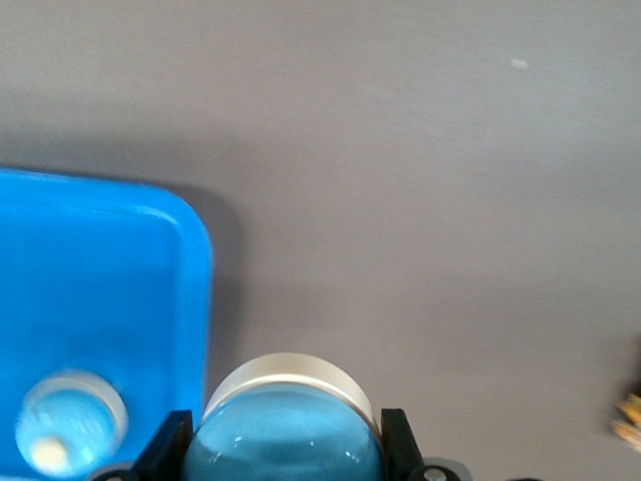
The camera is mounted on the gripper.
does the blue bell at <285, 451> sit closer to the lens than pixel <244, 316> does yes
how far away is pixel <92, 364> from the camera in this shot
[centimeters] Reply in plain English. In camera coordinates, pixel <92, 364> has a depth of 30.8 centimeters.
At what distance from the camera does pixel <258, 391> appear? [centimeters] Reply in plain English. The depth of pixel <258, 391> is 13.4 centimeters.
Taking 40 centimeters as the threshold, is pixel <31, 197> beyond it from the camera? no
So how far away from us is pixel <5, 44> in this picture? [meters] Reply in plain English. Looking through the camera, pixel <5, 44> is about 0.266 meters away.
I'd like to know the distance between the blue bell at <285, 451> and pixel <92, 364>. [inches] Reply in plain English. The estimated distance from pixel <92, 364> to the blue bell at <285, 451> is 9.3 inches.
